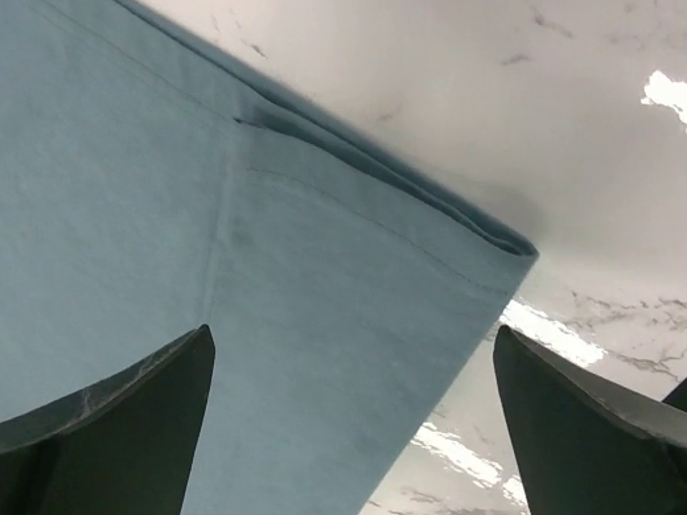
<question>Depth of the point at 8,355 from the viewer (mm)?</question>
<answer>Estimated at 336 mm.</answer>
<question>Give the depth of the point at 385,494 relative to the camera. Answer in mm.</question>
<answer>The camera is 246 mm from the point at 385,494.</answer>
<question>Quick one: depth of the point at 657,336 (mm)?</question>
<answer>Estimated at 171 mm.</answer>
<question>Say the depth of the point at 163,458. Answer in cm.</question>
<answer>Somewhere near 11.1 cm.</answer>
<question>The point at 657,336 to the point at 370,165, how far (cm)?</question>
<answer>roughly 11.6 cm</answer>
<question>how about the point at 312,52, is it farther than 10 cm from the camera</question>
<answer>yes</answer>
